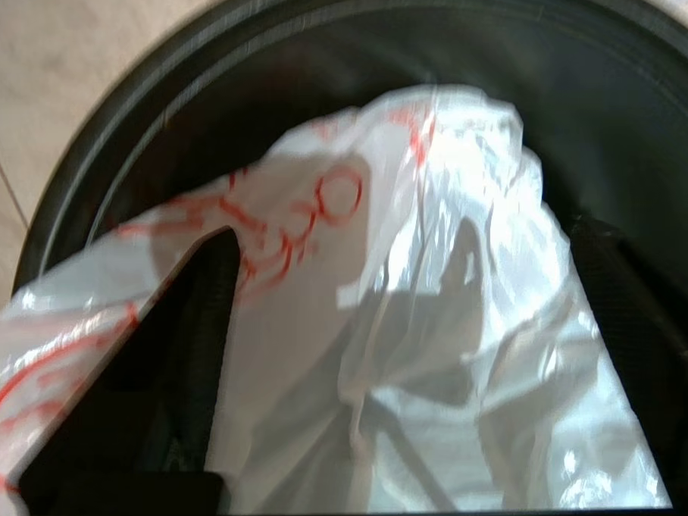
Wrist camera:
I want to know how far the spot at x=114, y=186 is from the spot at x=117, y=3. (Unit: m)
0.316

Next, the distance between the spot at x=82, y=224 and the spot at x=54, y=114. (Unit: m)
0.307

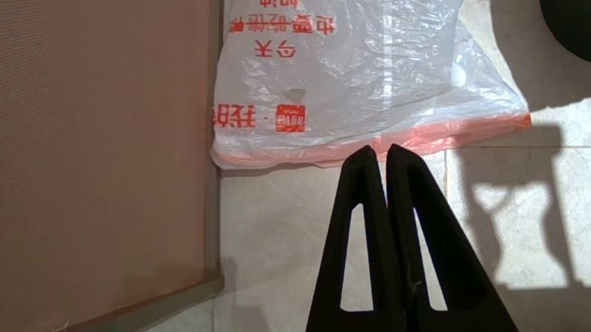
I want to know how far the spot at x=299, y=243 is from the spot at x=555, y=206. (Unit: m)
0.347

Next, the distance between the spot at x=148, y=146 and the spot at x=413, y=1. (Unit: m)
0.337

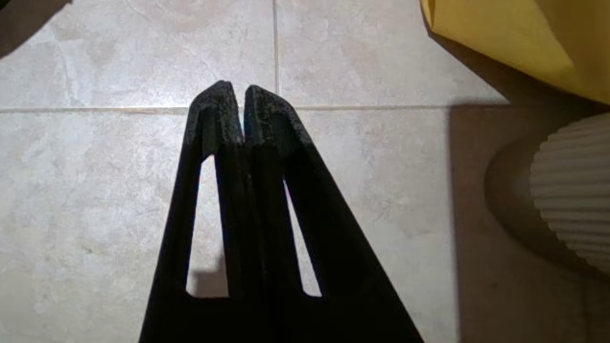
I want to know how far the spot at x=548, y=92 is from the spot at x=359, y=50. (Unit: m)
0.204

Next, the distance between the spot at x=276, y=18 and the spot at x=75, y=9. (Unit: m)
0.216

